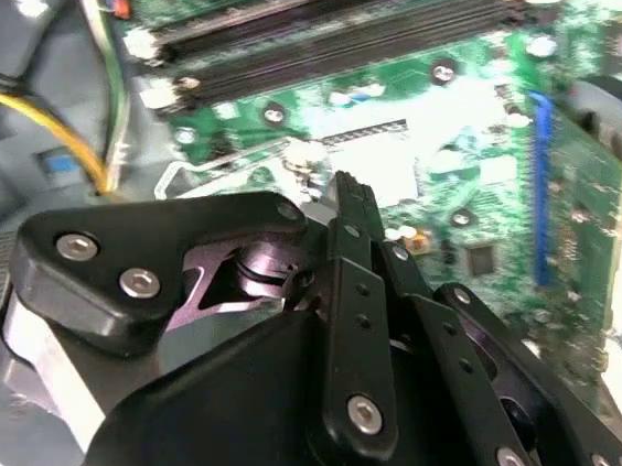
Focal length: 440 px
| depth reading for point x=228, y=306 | 4.3 in. |
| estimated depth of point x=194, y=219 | 3.7 in. |
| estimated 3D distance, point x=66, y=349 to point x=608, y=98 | 6.4 in. |
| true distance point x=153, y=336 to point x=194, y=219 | 1.2 in. |
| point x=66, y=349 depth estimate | 2.7 in. |
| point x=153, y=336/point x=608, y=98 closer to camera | Point x=153, y=336. |
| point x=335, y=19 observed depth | 6.7 in. |
